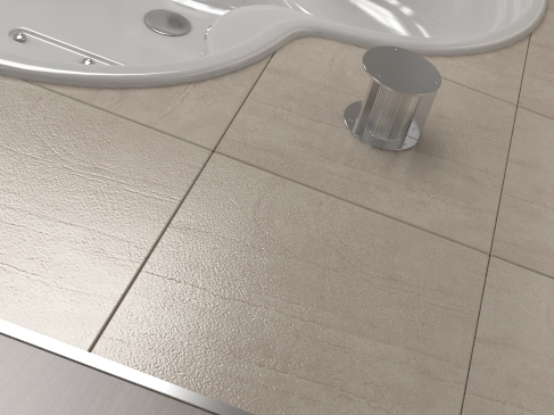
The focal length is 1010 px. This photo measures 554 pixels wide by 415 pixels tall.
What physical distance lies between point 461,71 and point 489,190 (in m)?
0.39

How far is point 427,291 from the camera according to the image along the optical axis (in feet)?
5.18

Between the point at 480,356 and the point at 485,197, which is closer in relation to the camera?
the point at 480,356

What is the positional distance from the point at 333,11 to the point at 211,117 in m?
1.30

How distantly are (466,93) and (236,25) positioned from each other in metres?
0.51

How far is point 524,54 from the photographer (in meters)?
2.24

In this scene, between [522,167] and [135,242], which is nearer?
[135,242]

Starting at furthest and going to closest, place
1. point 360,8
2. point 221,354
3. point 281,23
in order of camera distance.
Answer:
point 360,8 > point 281,23 > point 221,354

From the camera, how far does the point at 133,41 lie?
10.0 ft

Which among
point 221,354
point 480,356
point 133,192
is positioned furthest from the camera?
point 133,192

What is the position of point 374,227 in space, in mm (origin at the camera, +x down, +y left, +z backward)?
(34, -162, -1665)

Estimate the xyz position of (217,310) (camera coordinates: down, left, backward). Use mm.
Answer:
(147, 83, -1450)

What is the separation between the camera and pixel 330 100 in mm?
1915

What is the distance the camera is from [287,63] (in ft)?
6.49

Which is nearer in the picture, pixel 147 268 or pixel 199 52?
pixel 147 268

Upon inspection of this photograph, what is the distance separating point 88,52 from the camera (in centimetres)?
297

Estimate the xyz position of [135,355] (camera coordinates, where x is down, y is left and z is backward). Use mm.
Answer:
(195, 185, -1360)

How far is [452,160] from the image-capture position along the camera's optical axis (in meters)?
1.86

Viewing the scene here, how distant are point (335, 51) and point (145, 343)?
2.92ft

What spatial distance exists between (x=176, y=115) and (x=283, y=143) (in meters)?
0.19

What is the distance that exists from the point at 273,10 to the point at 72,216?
34.2 inches

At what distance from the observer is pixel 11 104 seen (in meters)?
1.69

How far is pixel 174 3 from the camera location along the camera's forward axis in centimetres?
327
